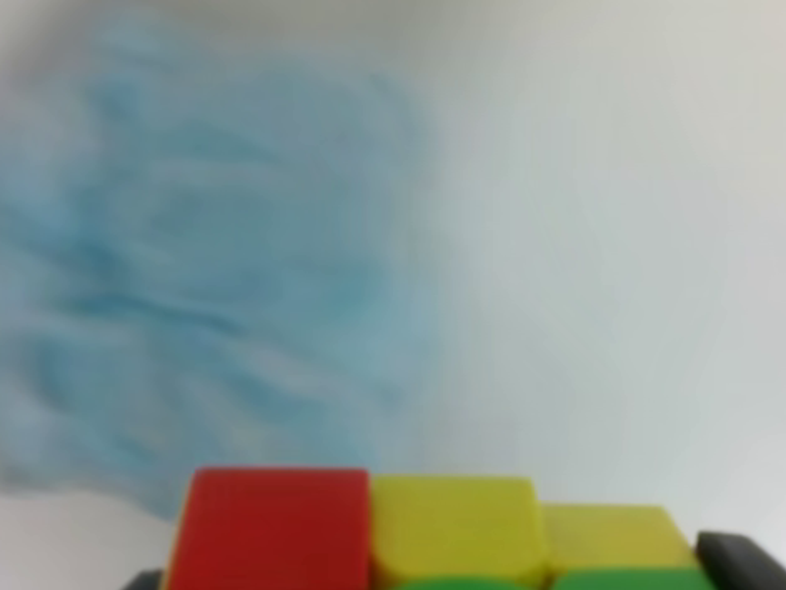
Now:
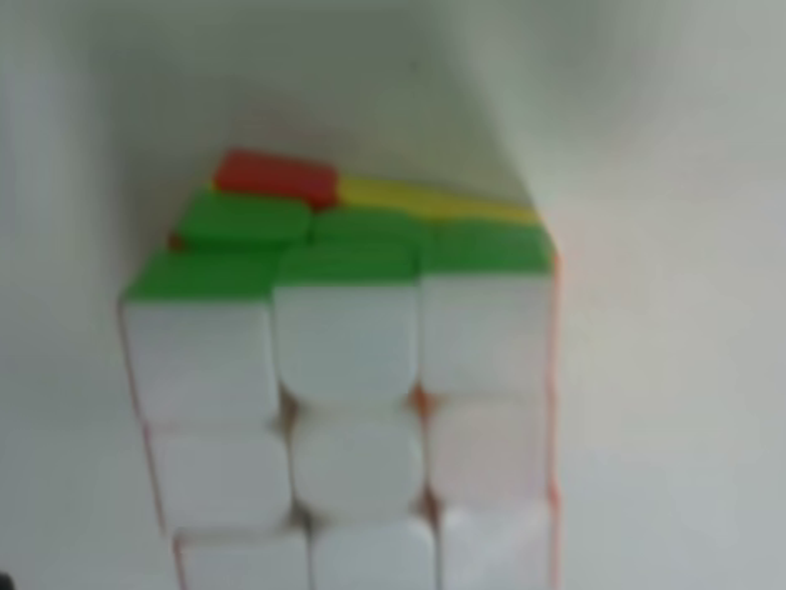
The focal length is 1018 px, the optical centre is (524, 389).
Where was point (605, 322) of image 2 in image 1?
out of view
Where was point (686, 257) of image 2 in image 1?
out of view
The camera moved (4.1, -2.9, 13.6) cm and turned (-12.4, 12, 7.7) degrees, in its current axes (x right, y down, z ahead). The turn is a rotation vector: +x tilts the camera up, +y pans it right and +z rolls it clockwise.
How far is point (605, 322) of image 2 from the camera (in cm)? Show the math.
In image 1: out of view, so can't triangulate
Estimated depth ≈ 21.7 cm
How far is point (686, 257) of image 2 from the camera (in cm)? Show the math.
In image 1: out of view, so can't triangulate
Estimated depth ≈ 21.3 cm
